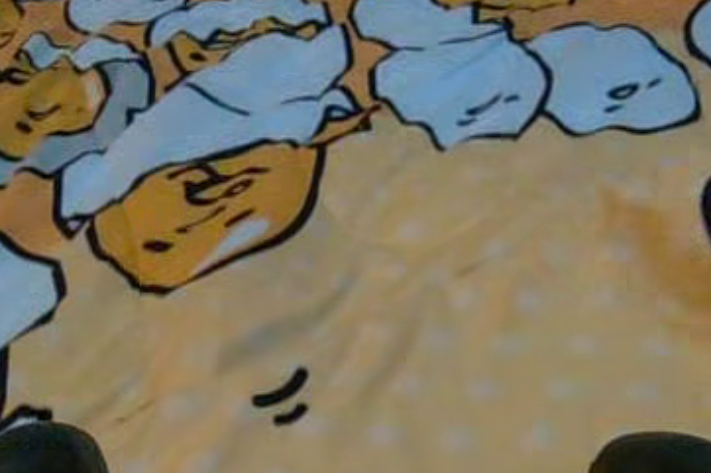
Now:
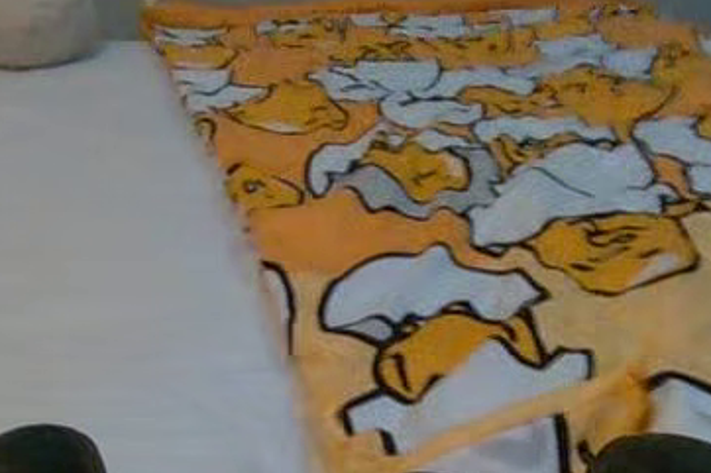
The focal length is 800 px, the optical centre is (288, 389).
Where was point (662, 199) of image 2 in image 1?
[328, 113]
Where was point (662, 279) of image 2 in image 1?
[230, 263]
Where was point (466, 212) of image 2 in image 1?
[62, 169]
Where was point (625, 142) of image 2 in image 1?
[336, 23]
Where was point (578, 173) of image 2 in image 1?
[249, 82]
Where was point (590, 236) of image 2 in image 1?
[193, 191]
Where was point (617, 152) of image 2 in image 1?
[319, 40]
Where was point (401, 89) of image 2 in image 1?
out of view
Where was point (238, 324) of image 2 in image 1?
out of view
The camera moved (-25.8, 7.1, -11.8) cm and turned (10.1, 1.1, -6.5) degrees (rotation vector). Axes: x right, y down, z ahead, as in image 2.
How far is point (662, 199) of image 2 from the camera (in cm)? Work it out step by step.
Same point in image 1: (328, 113)
Lens distortion: small
Without the rotation = (328, 113) rotated by (-10.1, -1.1, 6.5) degrees = (333, 268)
Shift in x = 333 - 662 = -329 px
Pixels from centre = 333 - 288 = 45 px
Depth = (focal length × move right - pixels from centre × move ahead) / shift = (800 × (-25.8) - 45 × (-11.8)) / (-329) = (-20640 - (-531)) / (-329) = -20109 / (-329) = 61.1 cm
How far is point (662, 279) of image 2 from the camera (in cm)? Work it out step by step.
Same point in image 1: (230, 263)
Lens distortion: small
Without the rotation = (230, 263) rotated by (-10.1, -1.1, 6.5) degrees = (222, 398)
Shift in x = 222 - 662 = -440 px
Pixels from centre = 222 - 288 = -66 px
Depth = (focal length × move right - pixels from centre × move ahead) / shift = (800 × (-25.8) - (-66) × (-11.8)) / (-440) = (-20640 - 778.8) / (-440) = -21418.8 / (-440) = 48.7 cm
